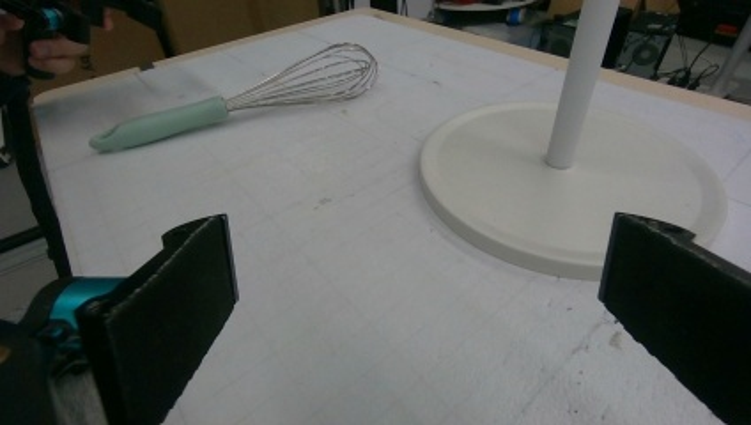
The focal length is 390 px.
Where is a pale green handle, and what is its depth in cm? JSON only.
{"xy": [153, 128], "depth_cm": 36.3}
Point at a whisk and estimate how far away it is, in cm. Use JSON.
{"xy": [335, 75], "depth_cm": 47.1}
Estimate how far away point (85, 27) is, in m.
0.32
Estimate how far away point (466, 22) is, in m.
2.69
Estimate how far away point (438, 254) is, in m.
0.24
